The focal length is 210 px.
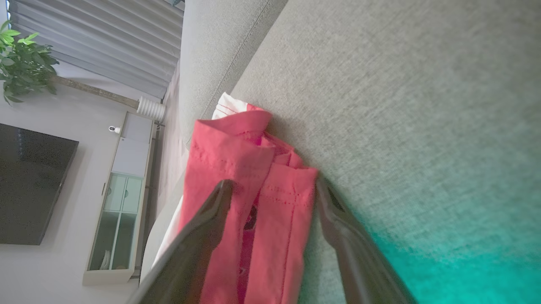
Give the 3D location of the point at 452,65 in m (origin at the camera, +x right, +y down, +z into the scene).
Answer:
(0.056, -0.032, 0.061)

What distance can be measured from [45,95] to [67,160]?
43.25 inches

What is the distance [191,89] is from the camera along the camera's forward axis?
48.6 cm

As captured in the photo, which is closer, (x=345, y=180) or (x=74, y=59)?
(x=345, y=180)

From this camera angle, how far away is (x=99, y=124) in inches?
105.78

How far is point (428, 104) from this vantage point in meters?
0.065

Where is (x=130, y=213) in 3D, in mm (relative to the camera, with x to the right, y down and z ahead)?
(-1386, 446, 2029)

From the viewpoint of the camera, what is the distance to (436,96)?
0.063 m

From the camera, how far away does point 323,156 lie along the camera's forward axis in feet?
0.312

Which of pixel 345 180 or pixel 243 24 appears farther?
pixel 243 24

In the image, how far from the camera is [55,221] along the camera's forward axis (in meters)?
1.864

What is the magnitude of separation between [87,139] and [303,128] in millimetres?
3292

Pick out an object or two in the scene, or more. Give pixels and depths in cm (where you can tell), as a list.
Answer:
- white wall [64, 106]: 253.8 cm
- leafy plant [23, 63]
- glass-doored cabinet [123, 198]
- dark television [29, 186]

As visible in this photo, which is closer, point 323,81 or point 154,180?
point 323,81

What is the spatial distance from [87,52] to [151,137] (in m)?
1.783

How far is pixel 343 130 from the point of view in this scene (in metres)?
0.088

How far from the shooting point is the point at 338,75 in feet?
0.319

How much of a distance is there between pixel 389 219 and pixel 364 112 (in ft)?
0.137
